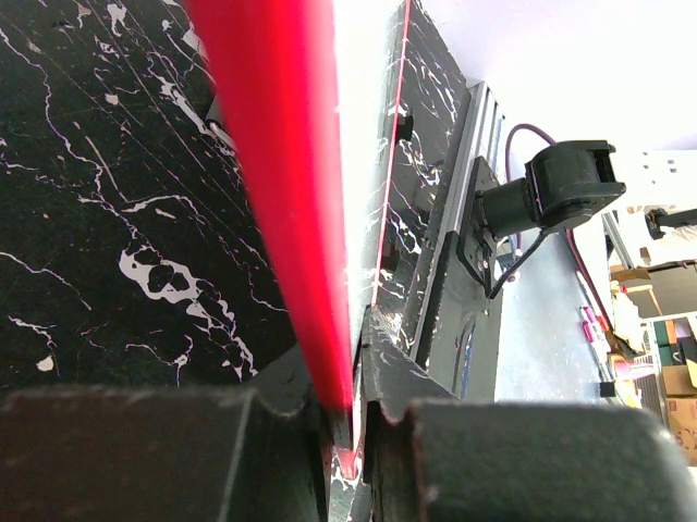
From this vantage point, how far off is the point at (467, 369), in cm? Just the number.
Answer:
41.9
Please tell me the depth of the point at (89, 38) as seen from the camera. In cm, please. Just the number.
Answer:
21.9
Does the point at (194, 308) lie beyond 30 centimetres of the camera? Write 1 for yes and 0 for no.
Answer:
0
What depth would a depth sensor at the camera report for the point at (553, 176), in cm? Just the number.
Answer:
44.1
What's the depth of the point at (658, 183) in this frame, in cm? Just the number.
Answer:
43.3
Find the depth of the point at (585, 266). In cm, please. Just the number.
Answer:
88.3
